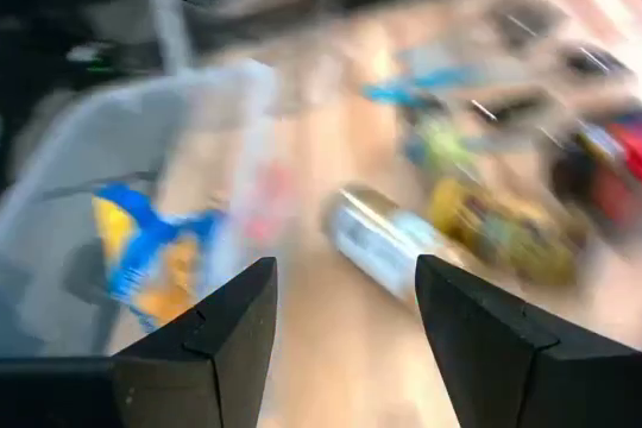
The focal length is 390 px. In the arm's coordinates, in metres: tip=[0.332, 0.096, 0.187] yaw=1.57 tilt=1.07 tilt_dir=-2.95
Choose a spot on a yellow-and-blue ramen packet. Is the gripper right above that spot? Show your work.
Yellow-and-blue ramen packet: pixel (157, 247)
Going straight down, the gripper lands at: (430, 420)
Offset right in the picture: about -0.125 m
Offset up in the picture: about 0.069 m
Picture right, in the arm's axes = (cos(yaw), sin(yaw)) = (cos(1.57), sin(1.57)) = (0.001, 1.000)
Picture up, in the arm's axes = (-sin(yaw), cos(yaw)) = (-1.000, 0.001)
Move = offset right * picture right + offset up * picture up = -0.125 * (0.001, 1.000) + 0.069 * (-1.000, 0.001) = (-0.069, -0.125) m
Goal = tip + move = (0.332, 0.096) + (-0.069, -0.125) = (0.263, -0.029) m
Length of the move = sqrt((-0.069)^2 + (-0.125)^2) = 0.143 m
Lined up (within 0.02 m)? 0.143 >= 0.02, so no
